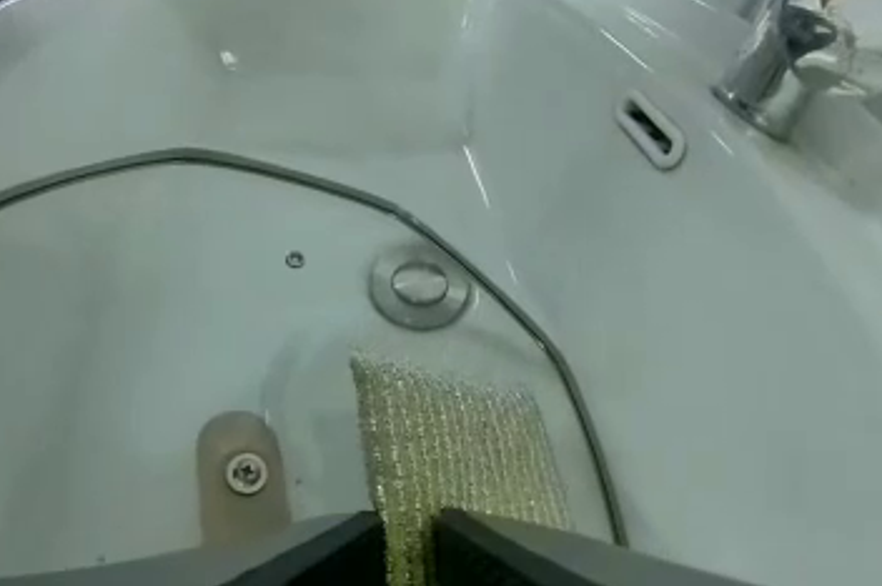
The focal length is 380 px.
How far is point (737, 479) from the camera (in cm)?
10.7
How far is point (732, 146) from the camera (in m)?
0.121
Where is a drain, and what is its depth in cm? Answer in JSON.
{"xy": [414, 284], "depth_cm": 23.7}
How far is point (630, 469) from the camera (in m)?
0.153
